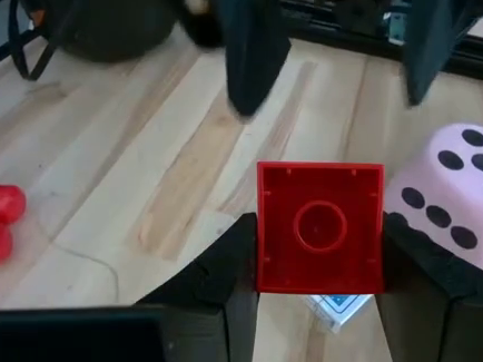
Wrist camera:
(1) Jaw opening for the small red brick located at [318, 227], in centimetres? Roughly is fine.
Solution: roughly 3 cm
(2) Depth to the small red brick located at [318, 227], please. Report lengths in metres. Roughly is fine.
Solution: roughly 0.09 m
